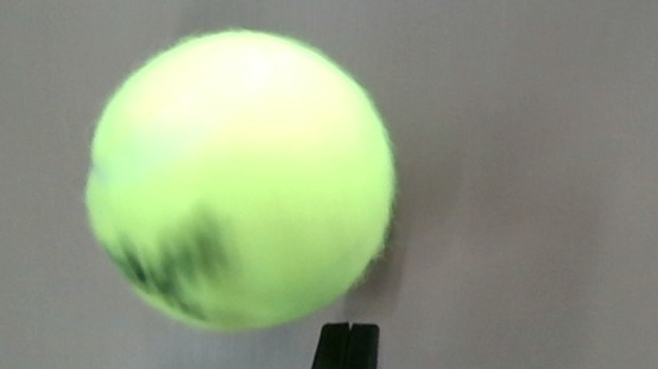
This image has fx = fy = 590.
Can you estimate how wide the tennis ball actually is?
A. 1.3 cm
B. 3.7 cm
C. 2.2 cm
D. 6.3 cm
D. 6.3 cm
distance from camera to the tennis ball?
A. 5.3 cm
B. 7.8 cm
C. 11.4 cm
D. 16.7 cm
C. 11.4 cm
